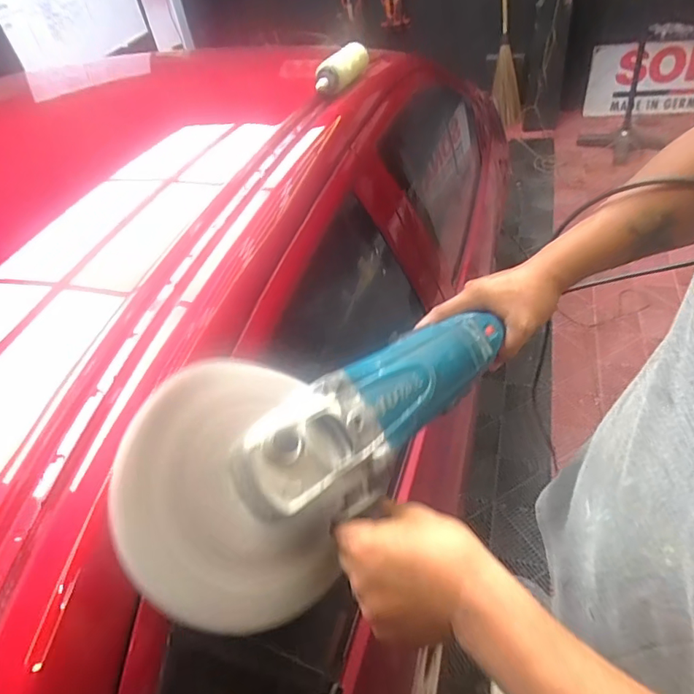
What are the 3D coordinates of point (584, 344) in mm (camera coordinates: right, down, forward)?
(1152, -11, 2417)

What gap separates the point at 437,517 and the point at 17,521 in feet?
1.091

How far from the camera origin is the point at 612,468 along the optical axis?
0.370m

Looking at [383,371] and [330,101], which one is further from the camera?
[330,101]

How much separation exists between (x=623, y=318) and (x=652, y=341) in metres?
0.174

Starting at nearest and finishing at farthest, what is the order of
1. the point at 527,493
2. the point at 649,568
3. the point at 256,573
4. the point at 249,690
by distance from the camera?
1. the point at 649,568
2. the point at 256,573
3. the point at 249,690
4. the point at 527,493

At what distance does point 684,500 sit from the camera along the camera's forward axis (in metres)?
0.298

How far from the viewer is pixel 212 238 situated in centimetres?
60.4

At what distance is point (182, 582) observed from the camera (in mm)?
394

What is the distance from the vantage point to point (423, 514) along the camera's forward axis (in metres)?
0.391

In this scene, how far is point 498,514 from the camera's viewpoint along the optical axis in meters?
1.848

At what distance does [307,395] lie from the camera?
407 mm

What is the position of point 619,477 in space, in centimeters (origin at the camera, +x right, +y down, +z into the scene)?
(19.5, 9.3, 35.7)

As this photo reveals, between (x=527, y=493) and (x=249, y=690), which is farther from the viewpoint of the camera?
(x=527, y=493)

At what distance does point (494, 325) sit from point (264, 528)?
30.1cm

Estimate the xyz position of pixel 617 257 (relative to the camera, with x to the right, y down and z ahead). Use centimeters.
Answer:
(28.1, -9.3, 51.6)

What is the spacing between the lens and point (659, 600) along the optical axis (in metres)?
0.325

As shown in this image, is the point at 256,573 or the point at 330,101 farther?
the point at 330,101

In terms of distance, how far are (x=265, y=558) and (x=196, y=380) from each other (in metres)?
0.170

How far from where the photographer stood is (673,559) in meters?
0.308

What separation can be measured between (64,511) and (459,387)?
357 millimetres

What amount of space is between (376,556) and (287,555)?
0.372 ft

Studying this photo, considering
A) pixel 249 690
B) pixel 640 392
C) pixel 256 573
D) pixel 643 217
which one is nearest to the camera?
pixel 640 392
